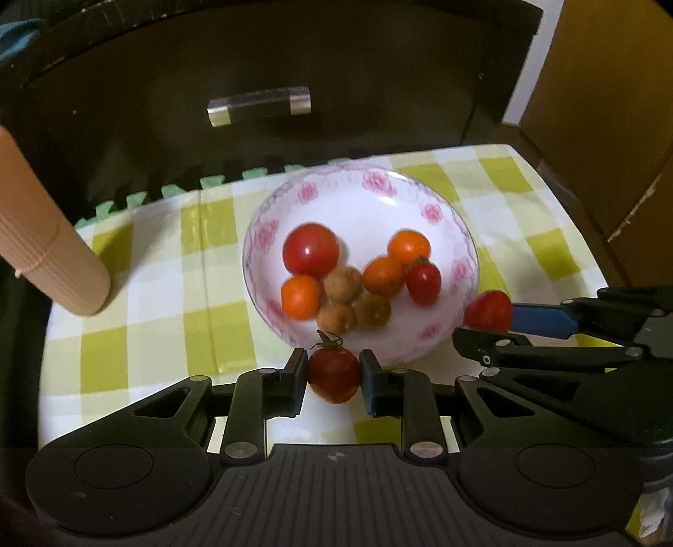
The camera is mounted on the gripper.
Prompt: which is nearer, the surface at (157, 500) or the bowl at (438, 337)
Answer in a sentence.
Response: Of the surface at (157, 500) and the bowl at (438, 337), nearest the camera position is the surface at (157, 500).

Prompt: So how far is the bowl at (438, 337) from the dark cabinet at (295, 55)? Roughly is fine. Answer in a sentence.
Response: Measured in 3D, the distance from the bowl at (438, 337) to the dark cabinet at (295, 55) is 251mm.

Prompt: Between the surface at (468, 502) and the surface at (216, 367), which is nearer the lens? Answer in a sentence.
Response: The nearer to the camera, of the surface at (216, 367) and the surface at (468, 502), is the surface at (468, 502).

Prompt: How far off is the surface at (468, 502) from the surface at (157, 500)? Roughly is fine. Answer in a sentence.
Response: From the surface at (157, 500) to the surface at (468, 502) it is 57mm.

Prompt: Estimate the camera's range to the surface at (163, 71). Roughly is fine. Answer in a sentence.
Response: The distance between the lens and the surface at (163, 71) is 190mm.

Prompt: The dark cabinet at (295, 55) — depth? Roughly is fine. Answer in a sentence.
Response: The depth of the dark cabinet at (295, 55) is 211mm.

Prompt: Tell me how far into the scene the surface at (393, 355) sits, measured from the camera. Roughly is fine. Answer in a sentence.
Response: The distance from the camera to the surface at (393, 355) is 202mm.

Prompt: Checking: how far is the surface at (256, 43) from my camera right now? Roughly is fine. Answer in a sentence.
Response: The z-distance from the camera to the surface at (256, 43) is 194mm.

